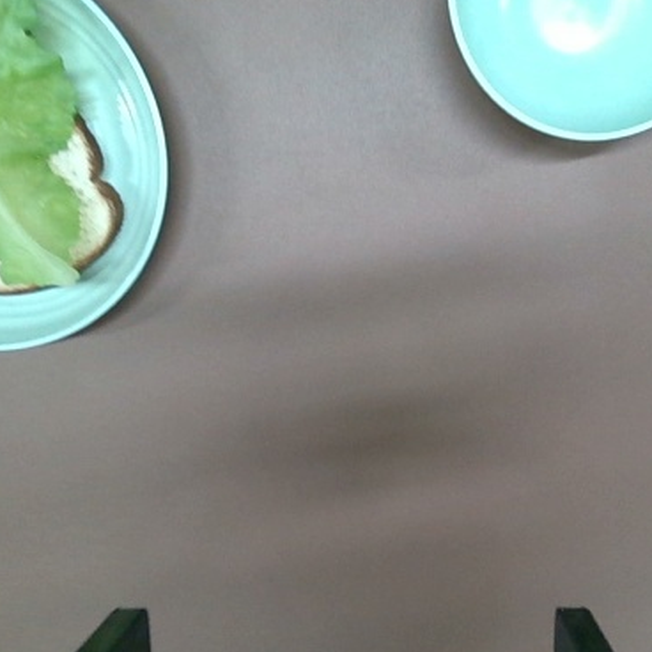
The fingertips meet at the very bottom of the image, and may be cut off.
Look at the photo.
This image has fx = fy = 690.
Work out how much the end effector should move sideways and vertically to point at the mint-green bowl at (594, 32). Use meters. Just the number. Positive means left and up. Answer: (-0.109, 0.212)
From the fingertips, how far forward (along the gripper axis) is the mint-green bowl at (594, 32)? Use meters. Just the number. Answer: 0.197
